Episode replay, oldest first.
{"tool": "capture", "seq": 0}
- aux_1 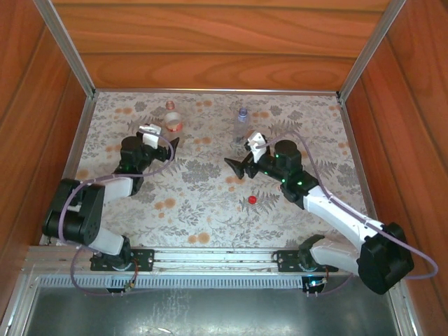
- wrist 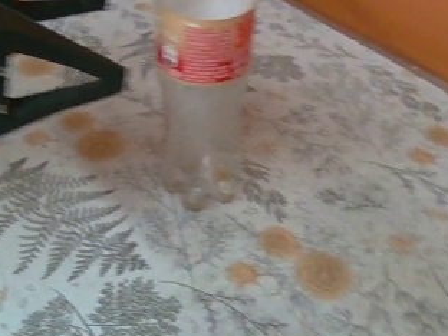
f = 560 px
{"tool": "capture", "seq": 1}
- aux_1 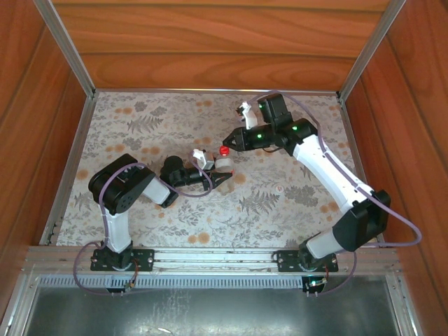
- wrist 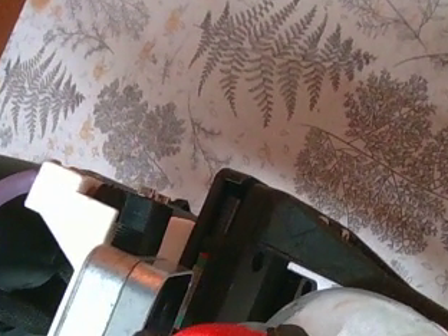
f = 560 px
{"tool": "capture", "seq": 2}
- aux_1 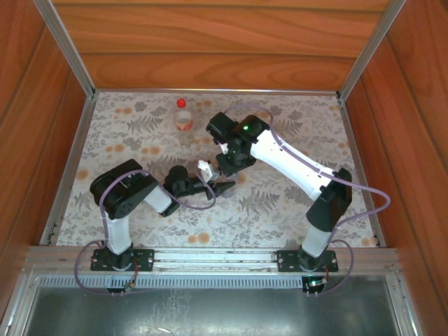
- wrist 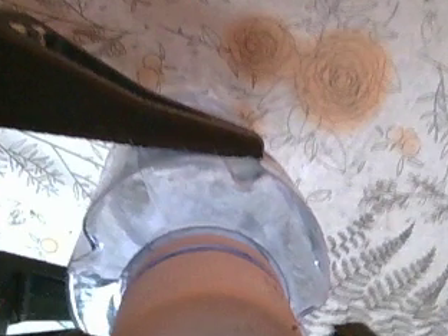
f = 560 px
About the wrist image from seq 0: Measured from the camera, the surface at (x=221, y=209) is 42.8 cm away.
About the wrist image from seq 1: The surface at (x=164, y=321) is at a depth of 16.7 cm.
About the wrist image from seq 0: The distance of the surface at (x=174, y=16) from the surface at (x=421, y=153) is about 27.1 cm.
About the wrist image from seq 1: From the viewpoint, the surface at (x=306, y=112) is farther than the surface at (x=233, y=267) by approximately 19.6 cm.
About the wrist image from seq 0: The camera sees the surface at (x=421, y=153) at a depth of 48.9 cm.
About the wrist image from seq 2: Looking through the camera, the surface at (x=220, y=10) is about 25.0 cm away.
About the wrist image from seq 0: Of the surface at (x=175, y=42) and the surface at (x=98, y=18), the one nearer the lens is the surface at (x=175, y=42).
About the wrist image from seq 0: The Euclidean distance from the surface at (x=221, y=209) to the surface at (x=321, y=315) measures 11.1 cm.
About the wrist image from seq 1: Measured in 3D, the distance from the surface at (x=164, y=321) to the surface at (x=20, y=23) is 55.1 cm.
